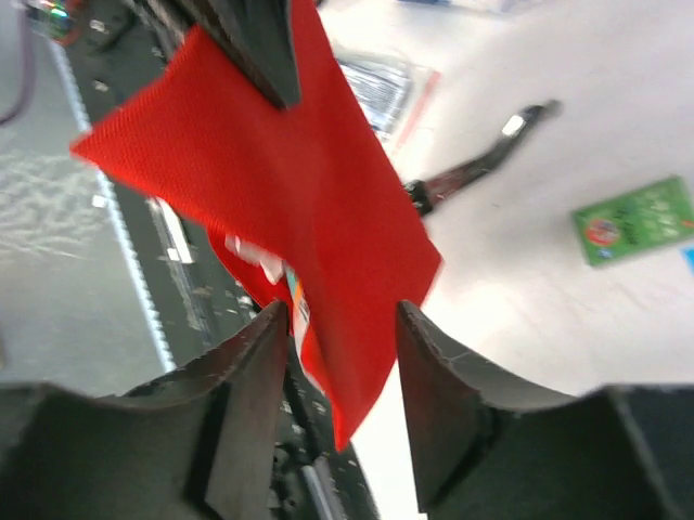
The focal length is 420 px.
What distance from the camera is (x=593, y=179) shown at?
258 millimetres

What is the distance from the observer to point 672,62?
0.775 ft

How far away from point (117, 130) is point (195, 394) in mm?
76

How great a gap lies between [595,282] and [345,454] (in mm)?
244

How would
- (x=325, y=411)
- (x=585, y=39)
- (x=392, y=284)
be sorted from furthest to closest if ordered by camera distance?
(x=325, y=411) → (x=585, y=39) → (x=392, y=284)

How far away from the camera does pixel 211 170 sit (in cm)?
11.2

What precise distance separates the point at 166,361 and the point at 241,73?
358 millimetres

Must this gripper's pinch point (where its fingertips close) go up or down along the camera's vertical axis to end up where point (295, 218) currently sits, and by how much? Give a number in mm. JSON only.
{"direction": "up", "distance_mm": 30}

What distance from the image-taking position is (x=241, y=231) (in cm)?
11.0

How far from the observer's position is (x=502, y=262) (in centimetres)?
28.5

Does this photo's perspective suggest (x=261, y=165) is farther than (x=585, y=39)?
No

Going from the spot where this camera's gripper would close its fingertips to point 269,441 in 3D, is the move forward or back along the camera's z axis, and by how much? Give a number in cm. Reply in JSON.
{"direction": "back", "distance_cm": 3.6}

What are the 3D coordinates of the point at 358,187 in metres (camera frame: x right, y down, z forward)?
(0.005, -0.030, 0.170)

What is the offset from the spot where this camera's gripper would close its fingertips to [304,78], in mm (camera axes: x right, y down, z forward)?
(-14, -85, 7)

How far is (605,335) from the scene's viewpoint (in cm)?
26.4

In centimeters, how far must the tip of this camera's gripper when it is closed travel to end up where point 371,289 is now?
2.2

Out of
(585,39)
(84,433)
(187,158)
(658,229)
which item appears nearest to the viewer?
(84,433)

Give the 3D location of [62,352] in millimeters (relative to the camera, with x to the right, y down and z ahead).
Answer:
(-331, 106, 488)

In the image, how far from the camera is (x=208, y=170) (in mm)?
112

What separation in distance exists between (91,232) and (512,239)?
416 mm

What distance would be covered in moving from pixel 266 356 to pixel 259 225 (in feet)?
0.113

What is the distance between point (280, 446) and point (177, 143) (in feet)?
1.055

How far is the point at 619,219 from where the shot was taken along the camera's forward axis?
0.781 ft

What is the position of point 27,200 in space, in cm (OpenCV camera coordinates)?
(-37.2, -7.0, 48.7)

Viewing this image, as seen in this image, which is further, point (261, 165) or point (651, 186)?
point (651, 186)

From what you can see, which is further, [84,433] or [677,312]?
[677,312]

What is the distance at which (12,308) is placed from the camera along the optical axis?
520 millimetres
